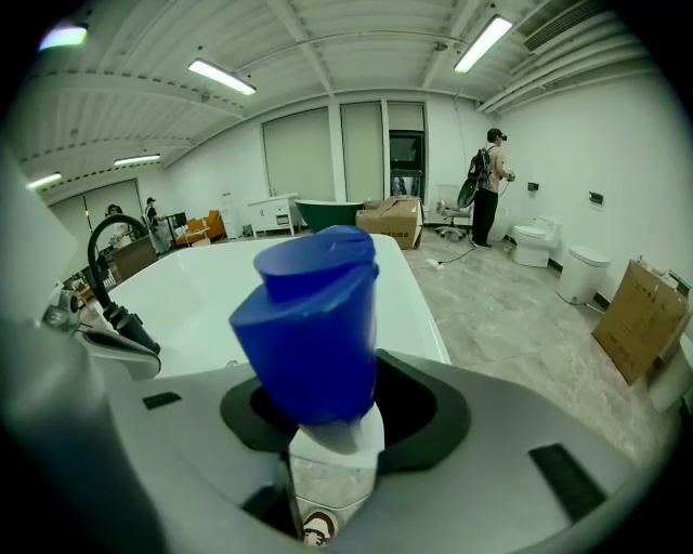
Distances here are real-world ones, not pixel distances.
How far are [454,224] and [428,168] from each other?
47.30 inches

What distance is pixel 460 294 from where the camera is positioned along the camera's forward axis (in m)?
1.144

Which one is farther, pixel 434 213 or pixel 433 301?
pixel 434 213

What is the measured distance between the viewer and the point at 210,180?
3207 mm

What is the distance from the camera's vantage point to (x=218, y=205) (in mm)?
3509

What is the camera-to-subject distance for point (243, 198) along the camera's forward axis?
3371 mm

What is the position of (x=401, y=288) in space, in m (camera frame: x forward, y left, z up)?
(0.332, -0.110, -0.028)

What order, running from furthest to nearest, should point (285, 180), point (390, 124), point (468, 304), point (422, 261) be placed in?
point (285, 180), point (390, 124), point (422, 261), point (468, 304)

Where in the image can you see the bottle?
(314,325)

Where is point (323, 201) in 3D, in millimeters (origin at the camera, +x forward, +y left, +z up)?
(2982, 479, 1407)

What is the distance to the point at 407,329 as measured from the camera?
0.238m

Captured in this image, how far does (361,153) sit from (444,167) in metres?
1.631

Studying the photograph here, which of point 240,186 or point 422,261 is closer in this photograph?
point 422,261

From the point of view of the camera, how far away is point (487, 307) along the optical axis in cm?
97.5

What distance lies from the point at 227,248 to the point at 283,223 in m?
2.500

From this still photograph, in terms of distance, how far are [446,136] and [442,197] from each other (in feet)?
4.194

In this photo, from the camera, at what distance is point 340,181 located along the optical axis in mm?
3022

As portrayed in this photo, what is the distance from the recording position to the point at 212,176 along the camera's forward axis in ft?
10.369
